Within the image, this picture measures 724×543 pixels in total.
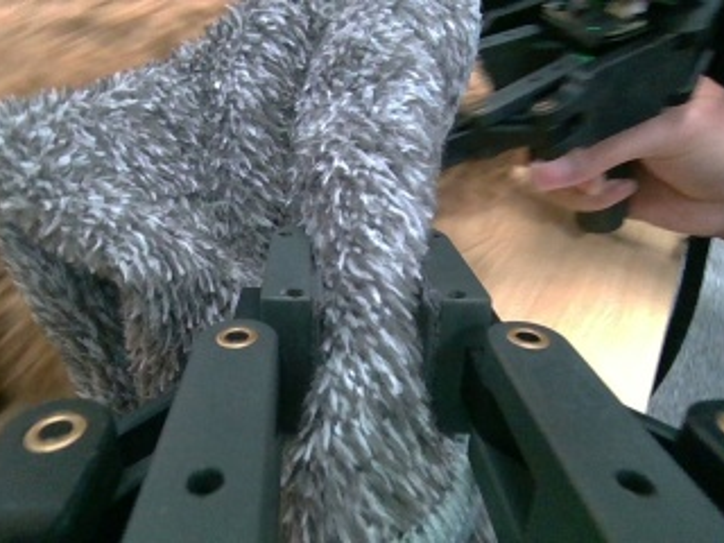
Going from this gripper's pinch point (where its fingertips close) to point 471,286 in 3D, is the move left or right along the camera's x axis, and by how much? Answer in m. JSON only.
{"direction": "right", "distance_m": 0.022}

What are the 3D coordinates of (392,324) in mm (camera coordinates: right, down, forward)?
(5, 9, 84)

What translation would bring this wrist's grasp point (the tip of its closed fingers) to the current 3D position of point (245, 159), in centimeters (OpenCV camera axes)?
(-2.4, -2.2, 0.6)

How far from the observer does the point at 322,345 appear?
0.273 feet

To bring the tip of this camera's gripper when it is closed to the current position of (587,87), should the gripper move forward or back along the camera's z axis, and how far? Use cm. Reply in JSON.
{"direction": "forward", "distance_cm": 6.8}

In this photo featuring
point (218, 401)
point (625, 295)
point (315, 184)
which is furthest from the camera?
point (625, 295)

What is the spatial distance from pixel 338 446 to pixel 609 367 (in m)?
0.190

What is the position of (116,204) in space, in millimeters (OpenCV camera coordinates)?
(-53, -15, 102)

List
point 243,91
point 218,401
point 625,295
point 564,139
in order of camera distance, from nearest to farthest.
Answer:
point 218,401, point 243,91, point 564,139, point 625,295

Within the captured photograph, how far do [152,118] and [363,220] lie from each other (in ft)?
0.219

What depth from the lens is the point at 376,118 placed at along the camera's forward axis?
0.329ft

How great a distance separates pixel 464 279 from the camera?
8.6 centimetres

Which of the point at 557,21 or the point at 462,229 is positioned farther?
the point at 462,229

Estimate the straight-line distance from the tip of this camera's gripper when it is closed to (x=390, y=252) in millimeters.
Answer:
20

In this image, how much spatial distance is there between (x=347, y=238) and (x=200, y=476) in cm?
5.1

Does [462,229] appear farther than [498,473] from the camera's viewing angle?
Yes

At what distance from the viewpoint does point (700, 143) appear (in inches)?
8.26

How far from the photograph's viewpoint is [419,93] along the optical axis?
4.04 inches

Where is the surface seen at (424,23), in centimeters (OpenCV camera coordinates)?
(1.4, -5.6, 11.1)

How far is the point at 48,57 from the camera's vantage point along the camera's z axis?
0.921ft

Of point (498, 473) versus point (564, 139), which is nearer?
point (498, 473)

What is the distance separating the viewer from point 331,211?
0.095m

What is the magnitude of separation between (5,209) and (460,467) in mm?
104

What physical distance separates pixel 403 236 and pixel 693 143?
0.178 metres

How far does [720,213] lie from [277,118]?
22.4 centimetres

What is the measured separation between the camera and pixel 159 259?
98mm

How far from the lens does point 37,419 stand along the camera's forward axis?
5.8 centimetres
